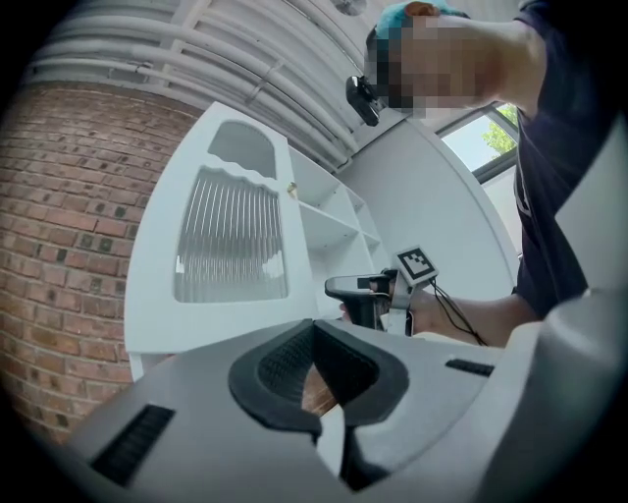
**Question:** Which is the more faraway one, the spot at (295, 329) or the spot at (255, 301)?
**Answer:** spot at (255, 301)

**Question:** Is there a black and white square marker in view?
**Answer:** Yes, there is one near the person's hand.

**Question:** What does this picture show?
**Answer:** A wide-angle view past a gripper's jaws shows a white cabinet with a ribbed clear panel, a brick wall, and a person in a dark top with a device strapped to their head.

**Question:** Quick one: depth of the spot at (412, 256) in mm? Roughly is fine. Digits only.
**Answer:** 224

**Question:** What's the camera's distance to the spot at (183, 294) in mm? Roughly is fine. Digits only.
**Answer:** 149

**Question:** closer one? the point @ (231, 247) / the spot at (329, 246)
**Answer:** point @ (231, 247)

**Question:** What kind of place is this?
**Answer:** It is an indoor room with a brick wall, white walls and a white ceiling with exposed pipes.

